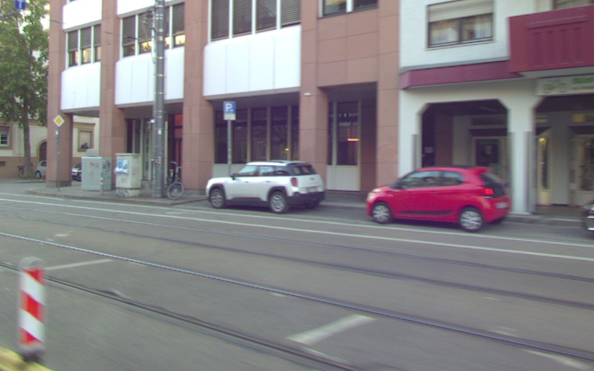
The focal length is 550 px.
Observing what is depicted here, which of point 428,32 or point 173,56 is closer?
point 428,32

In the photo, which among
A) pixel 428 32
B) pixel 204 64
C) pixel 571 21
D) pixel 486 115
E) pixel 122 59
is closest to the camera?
pixel 571 21

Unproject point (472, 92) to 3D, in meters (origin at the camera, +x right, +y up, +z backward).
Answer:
(4.76, 2.46, -14.80)

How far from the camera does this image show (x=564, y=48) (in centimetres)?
1212

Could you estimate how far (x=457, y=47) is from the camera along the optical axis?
589 inches

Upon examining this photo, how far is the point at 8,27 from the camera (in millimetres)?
39419

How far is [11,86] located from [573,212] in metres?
35.9

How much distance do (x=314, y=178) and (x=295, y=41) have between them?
506cm

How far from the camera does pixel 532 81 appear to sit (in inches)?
545

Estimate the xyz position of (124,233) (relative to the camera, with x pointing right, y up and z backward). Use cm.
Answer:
(-356, -95, -1146)

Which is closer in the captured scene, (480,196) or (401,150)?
(480,196)

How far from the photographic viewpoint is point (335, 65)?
17461 millimetres

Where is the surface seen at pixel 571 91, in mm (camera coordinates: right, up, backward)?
(6602, 2206, -13171)

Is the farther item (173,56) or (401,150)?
(173,56)

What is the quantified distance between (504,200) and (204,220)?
7644mm

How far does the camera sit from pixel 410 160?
16.0 m

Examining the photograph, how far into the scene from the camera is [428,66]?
15580 millimetres

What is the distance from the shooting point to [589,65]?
11908mm

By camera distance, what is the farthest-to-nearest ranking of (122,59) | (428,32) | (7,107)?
(7,107)
(122,59)
(428,32)

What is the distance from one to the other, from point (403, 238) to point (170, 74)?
47.9 feet

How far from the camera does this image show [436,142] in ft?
64.5

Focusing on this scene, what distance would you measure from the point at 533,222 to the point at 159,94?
13549mm

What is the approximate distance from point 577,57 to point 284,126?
1395 cm
